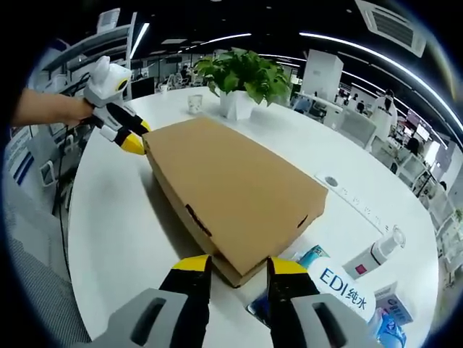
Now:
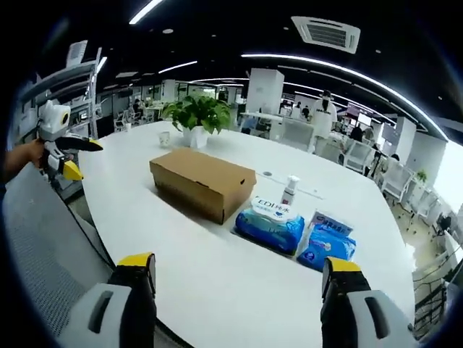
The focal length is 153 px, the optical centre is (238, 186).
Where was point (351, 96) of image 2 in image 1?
[409, 103]
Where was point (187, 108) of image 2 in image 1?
[226, 64]
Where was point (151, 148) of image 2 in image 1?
[175, 113]
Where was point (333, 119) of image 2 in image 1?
[393, 123]
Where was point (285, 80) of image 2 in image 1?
[344, 68]
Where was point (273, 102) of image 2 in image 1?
[329, 88]
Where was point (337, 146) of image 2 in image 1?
[390, 154]
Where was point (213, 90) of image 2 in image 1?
hidden
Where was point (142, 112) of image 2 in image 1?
[190, 78]
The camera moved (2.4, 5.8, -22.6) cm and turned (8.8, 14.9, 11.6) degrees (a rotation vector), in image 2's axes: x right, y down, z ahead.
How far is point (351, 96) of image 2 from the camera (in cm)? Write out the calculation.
Match in image 1: (409, 103)
Lens distortion: too large to triangulate
Depth by eye ≈ 403.1 cm
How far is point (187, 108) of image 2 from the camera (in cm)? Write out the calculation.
Match in image 1: (226, 64)
Lens distortion: too large to triangulate
Depth by eye ≈ 65.3 cm
